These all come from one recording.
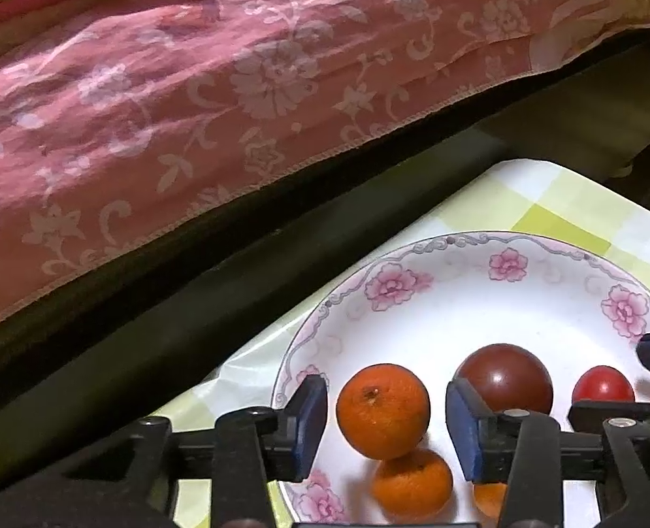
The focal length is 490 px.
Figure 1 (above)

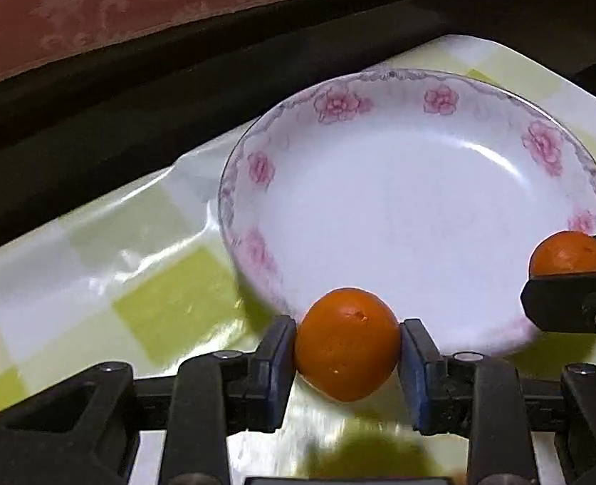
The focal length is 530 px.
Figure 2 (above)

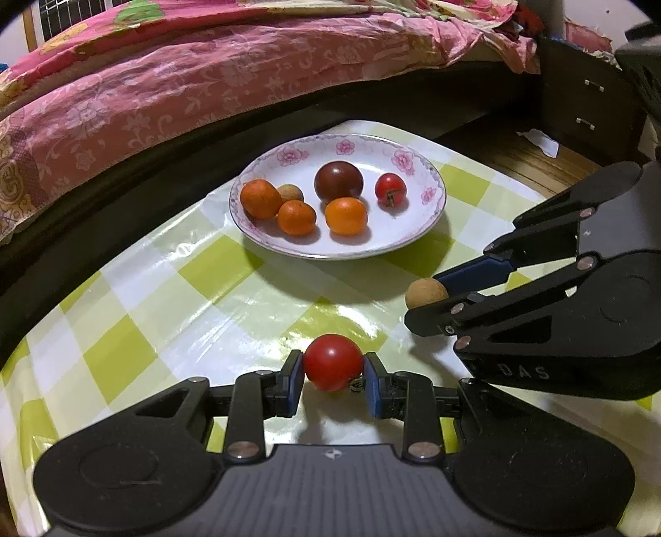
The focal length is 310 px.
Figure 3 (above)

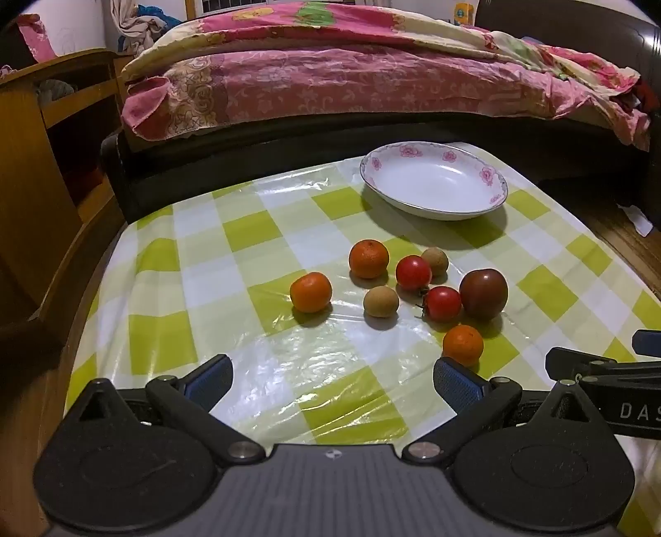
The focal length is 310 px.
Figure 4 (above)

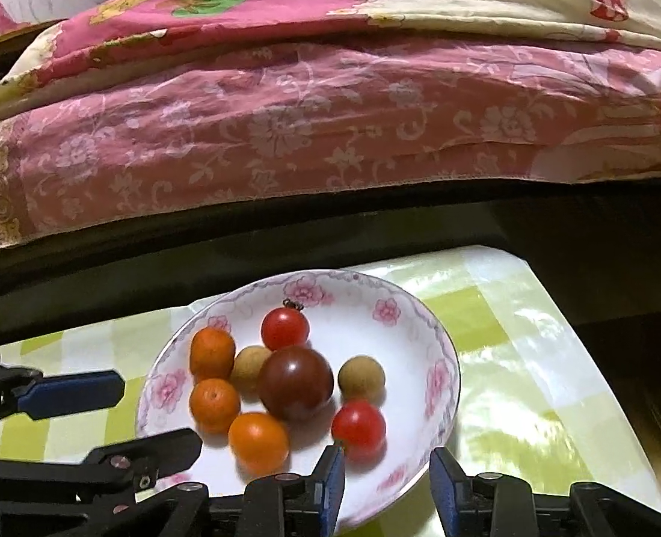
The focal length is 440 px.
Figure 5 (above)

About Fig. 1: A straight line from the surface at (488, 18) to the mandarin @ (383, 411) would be 247 millimeters long.
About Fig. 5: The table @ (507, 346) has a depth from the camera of 261 millimeters.
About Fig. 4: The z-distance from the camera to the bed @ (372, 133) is 408 millimeters.
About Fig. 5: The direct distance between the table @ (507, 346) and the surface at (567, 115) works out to 185 millimeters.
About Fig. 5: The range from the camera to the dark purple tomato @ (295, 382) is 224 millimeters.
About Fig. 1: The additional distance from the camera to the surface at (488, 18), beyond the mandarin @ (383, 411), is 120 millimeters.
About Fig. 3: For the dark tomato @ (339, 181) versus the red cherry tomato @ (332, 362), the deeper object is the dark tomato.
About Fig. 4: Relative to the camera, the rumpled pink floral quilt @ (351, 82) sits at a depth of 360 millimeters.
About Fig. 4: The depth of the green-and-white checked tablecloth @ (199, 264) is 286 millimeters.
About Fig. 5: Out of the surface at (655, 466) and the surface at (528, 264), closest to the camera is the surface at (528, 264).
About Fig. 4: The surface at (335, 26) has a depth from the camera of 377 millimeters.
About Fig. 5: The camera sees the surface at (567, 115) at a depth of 291 millimeters.
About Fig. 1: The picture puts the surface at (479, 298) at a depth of 233 millimeters.
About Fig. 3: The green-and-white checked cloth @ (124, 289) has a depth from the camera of 221 millimeters.
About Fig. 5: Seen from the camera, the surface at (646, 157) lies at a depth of 303 millimeters.
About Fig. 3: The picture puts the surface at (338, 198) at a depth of 234 millimeters.
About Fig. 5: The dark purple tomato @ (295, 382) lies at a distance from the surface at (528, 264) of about 203 millimeters.
